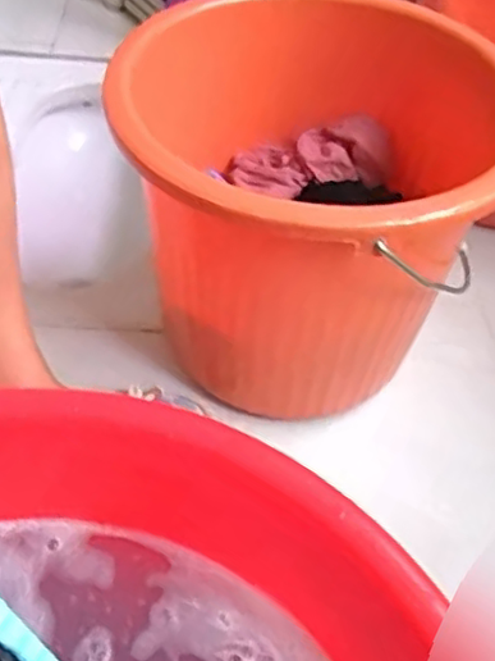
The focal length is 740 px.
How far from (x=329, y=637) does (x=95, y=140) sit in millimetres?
871

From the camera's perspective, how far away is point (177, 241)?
63.8 centimetres

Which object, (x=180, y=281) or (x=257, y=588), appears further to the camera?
(x=180, y=281)

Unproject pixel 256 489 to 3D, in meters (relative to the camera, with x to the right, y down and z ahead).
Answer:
(0.005, 0.106, 0.512)

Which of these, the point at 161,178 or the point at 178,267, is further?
the point at 178,267

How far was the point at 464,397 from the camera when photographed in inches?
32.78

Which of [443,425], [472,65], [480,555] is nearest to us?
[472,65]

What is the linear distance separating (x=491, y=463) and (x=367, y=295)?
0.912ft

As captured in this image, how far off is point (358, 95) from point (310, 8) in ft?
0.33

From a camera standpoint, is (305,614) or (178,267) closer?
(305,614)

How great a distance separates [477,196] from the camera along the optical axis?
51.6 cm

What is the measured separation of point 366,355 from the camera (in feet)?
2.29

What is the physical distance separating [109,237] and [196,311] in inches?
22.80

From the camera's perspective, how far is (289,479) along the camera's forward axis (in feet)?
1.67

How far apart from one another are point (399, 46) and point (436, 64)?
1.71 inches

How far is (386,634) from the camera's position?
48.6 cm

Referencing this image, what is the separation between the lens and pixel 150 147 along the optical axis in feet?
1.76

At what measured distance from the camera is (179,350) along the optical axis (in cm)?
77.8

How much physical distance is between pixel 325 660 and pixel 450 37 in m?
0.53

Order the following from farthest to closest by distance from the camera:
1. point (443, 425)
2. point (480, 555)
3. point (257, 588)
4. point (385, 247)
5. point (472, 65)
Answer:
1. point (443, 425)
2. point (480, 555)
3. point (472, 65)
4. point (257, 588)
5. point (385, 247)

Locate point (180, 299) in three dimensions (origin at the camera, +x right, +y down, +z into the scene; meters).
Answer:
(-0.061, -0.030, 0.676)

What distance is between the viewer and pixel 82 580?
0.56 m

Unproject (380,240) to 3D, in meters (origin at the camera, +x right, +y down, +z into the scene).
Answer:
(0.090, -0.062, 0.509)
